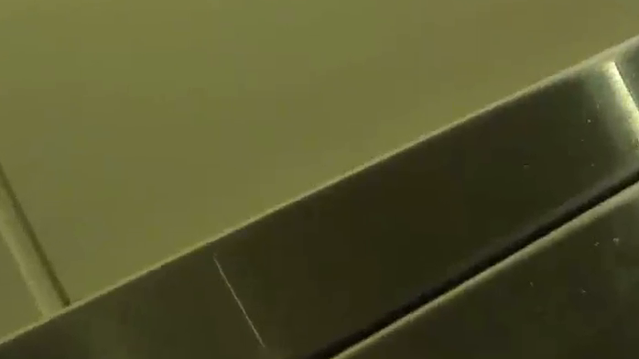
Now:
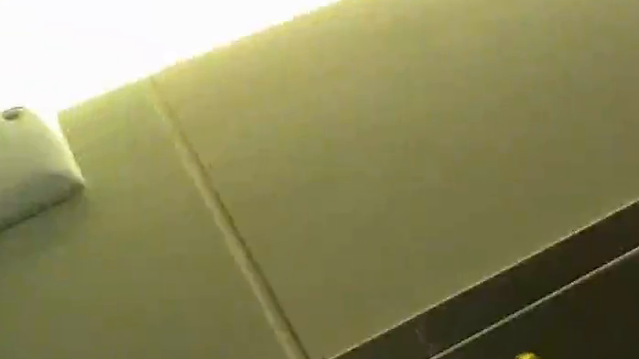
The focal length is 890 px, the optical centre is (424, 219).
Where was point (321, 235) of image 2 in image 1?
[86, 87]
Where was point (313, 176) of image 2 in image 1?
out of view
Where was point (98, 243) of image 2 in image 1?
out of view
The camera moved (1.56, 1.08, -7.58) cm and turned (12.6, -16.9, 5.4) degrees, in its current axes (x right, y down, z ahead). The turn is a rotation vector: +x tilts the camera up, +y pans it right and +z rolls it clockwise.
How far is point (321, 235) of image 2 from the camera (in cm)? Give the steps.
Match in image 1: (86, 87)
Lens distortion: small
With the camera's turn undone = (86, 87) rotated by (-12.6, 16.9, -5.4) degrees = (364, 305)
Parallax in y = 305 - 235 = 70 px
Pixels from centre = 305 - 219 = 86 px
Depth = (focal length · move down - pixels from centre · move ahead) / parallax = (890 · 1.08 - 86 · (-7.58)) / 70 = (961.2 - (-651.88)) / 70 = 1613.08 / 70 = 23.0 cm
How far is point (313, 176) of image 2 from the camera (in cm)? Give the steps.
Match in image 1: out of view, so can't triangulate
Depth ≈ 25.0 cm
